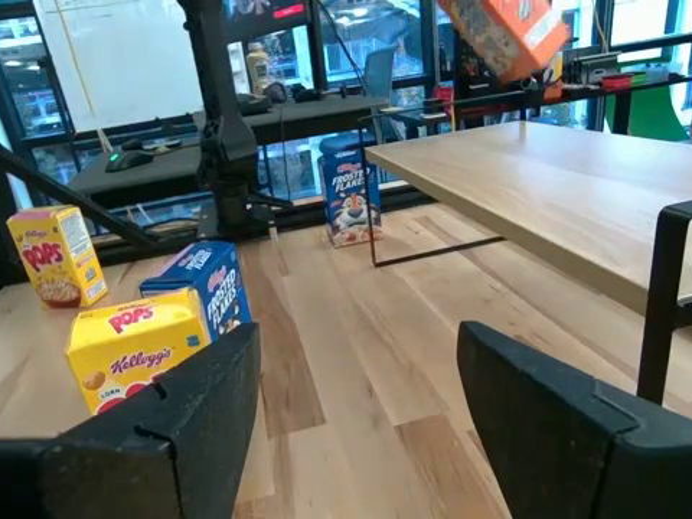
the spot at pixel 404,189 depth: 0.821 m
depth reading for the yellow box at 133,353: 0.252 m
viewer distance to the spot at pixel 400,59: 3.467 m
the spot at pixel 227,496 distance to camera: 0.081 m
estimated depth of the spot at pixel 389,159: 0.459 m
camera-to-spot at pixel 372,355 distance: 0.416 m
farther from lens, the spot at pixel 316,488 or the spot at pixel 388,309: the spot at pixel 388,309
